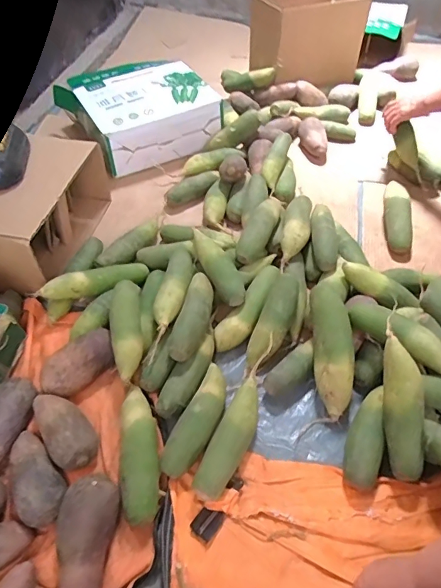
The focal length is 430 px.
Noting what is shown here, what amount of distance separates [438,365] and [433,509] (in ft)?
0.708

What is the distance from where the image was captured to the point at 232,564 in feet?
2.023

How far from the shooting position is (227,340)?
826 millimetres

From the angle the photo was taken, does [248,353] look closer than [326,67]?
Yes

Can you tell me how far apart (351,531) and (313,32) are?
1.406m

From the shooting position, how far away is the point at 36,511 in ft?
1.999

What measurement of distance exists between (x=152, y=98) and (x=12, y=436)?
94.5 centimetres

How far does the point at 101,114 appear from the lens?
117.8cm

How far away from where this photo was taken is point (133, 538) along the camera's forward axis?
637mm

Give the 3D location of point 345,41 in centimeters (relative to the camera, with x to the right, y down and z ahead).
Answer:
(41.8, -84.3, 144.6)

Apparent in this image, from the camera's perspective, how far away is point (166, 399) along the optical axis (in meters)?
0.734

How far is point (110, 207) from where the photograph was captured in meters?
1.176

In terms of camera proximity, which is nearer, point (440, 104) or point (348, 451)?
point (348, 451)

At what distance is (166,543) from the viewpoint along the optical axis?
1.997ft

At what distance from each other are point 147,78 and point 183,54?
30.11 inches

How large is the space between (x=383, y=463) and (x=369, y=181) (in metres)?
0.818

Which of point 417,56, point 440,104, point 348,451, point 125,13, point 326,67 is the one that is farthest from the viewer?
point 125,13

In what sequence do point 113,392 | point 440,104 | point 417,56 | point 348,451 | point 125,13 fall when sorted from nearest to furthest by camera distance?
point 348,451 < point 113,392 < point 440,104 < point 417,56 < point 125,13

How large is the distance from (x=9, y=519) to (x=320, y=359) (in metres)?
0.543

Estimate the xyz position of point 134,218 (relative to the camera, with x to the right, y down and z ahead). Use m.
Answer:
(-0.239, -0.209, 1.207)

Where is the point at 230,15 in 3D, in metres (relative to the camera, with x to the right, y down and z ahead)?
(0.046, -1.314, 2.046)

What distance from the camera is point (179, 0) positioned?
2.055 meters
